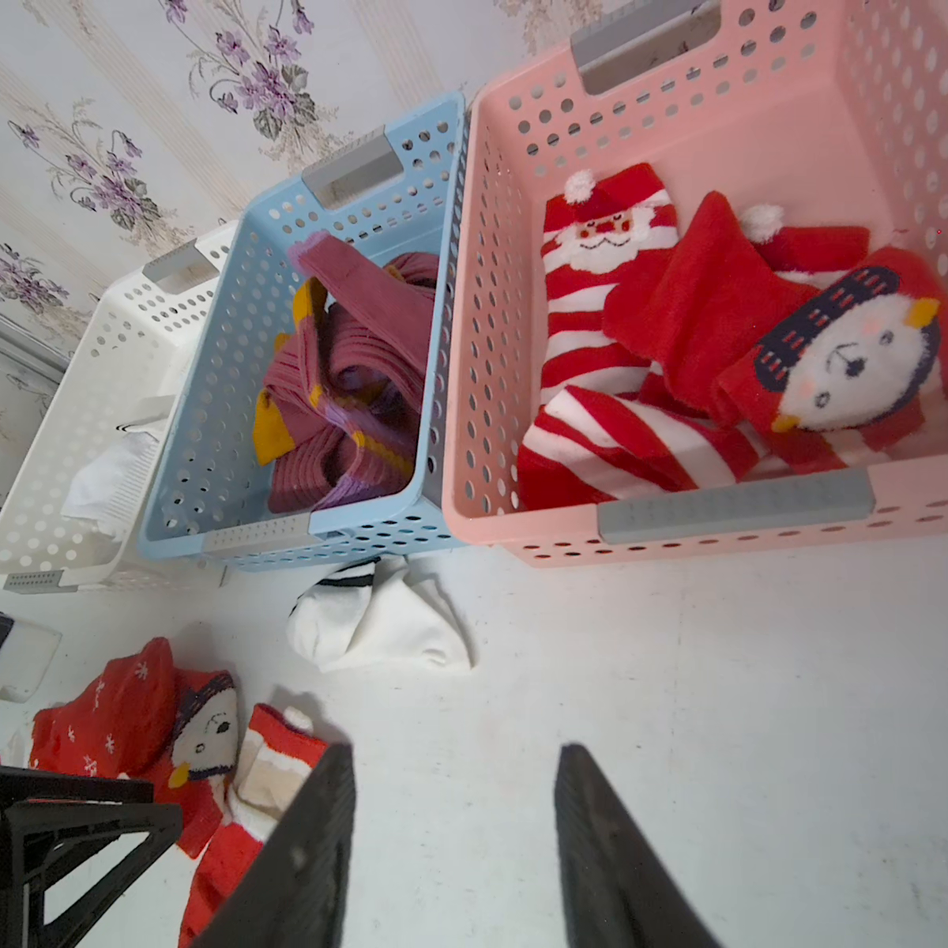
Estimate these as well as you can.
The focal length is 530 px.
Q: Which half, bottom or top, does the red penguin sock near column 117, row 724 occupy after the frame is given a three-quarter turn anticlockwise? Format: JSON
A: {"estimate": "top"}
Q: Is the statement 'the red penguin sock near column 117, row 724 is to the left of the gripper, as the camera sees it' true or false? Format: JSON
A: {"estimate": "true"}
